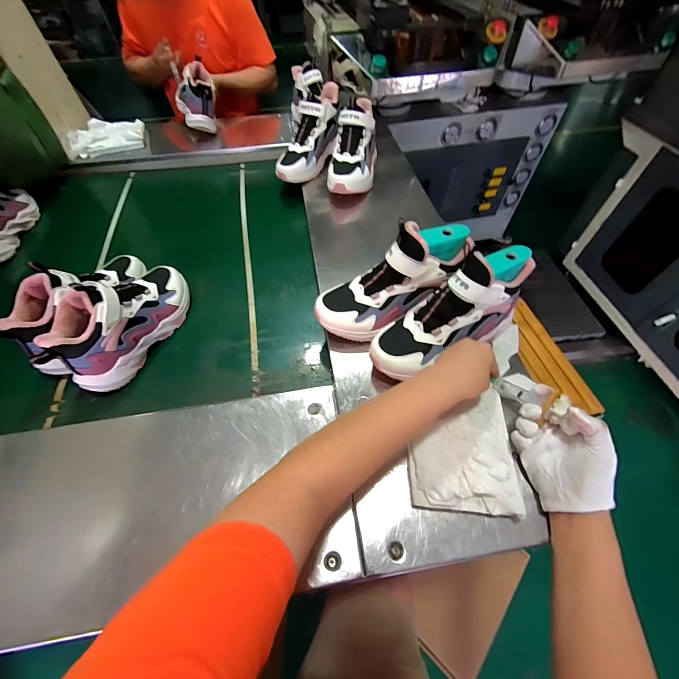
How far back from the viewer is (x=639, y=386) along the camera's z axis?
1320 mm

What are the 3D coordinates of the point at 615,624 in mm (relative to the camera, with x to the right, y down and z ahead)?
(255, 264, 288)

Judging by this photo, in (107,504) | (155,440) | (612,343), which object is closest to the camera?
(107,504)

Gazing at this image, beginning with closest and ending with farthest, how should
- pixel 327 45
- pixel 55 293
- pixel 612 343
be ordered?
pixel 55 293, pixel 327 45, pixel 612 343

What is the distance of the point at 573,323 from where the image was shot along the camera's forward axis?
4.686 feet

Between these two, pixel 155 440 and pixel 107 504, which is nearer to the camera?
pixel 107 504

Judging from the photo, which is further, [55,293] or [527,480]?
[55,293]

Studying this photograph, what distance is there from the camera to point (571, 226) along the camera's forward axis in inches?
58.59

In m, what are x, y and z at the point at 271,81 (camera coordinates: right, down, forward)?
(-0.244, -0.921, 1.110)

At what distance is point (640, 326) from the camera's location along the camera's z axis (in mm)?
1255

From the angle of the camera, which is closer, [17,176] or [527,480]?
[527,480]

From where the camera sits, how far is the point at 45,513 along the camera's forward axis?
1.837 feet

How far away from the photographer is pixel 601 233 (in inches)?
53.72

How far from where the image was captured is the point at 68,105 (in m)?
0.870

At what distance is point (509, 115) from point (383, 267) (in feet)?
4.033

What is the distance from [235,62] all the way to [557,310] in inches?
65.53

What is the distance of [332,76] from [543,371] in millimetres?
1029

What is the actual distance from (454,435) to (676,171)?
137.9cm

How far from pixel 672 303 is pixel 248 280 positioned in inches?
58.19

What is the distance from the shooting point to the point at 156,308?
53.2cm

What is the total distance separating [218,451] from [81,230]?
0.791 meters

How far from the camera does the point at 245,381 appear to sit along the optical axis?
0.517 m

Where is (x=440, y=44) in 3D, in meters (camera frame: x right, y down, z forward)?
(0.284, -0.835, 0.878)
